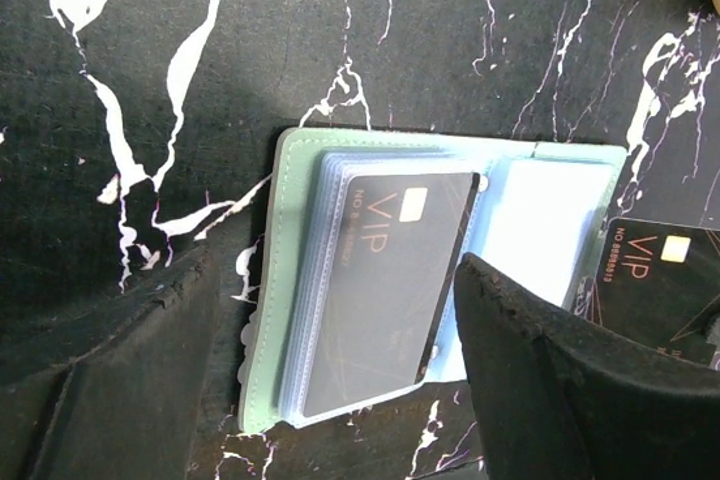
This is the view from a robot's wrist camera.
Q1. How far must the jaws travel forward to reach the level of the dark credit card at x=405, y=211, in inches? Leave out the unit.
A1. 1.0

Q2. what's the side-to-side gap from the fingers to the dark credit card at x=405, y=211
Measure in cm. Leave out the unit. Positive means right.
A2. 2.1

